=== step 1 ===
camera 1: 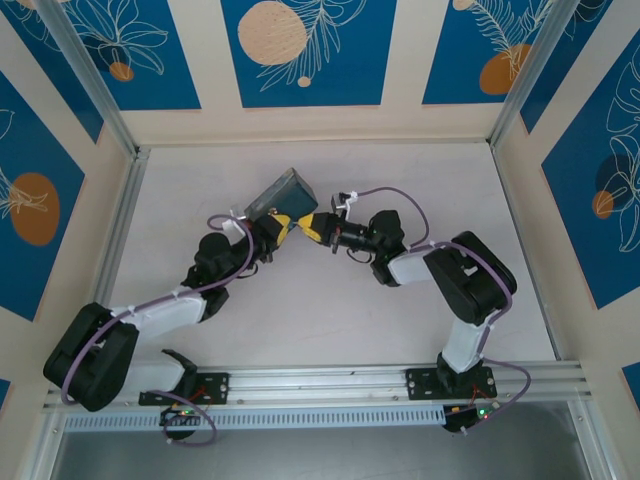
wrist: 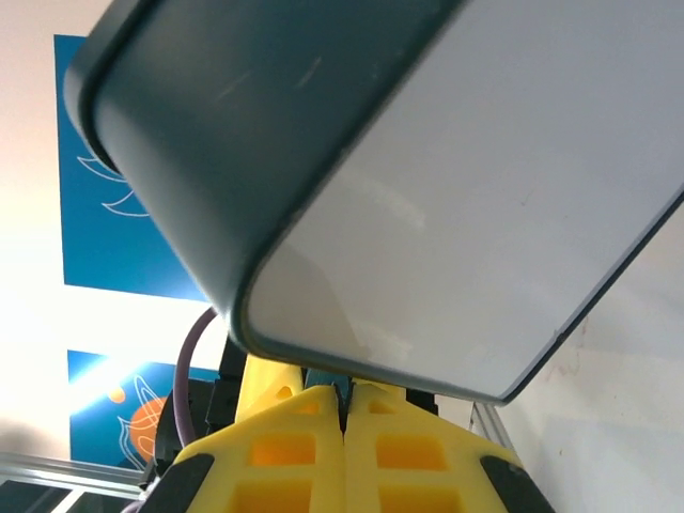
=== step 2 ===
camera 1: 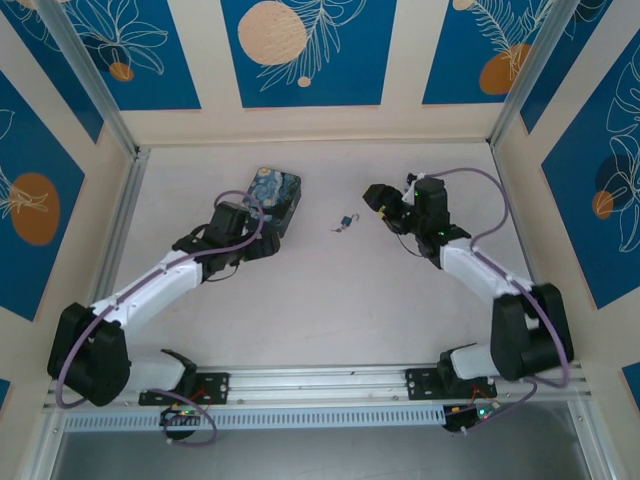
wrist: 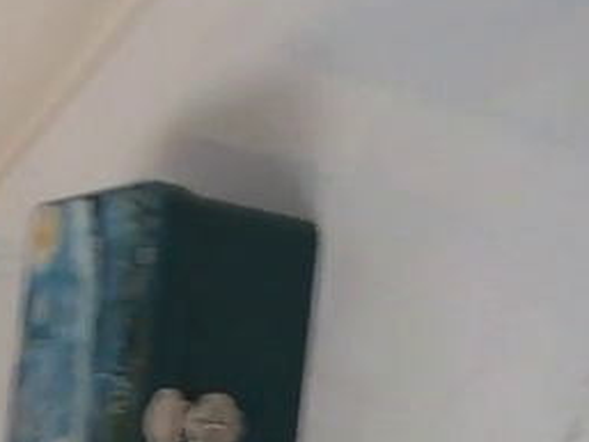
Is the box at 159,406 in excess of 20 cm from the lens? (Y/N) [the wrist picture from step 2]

Y.

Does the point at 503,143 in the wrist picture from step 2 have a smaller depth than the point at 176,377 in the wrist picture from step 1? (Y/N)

N.

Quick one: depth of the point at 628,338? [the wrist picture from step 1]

31.7 cm.

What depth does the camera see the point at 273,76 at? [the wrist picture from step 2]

42.0 cm.

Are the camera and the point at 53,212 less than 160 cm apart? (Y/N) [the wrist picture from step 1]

Y.

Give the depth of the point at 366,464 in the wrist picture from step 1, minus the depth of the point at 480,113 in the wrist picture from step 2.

-25.1 cm.

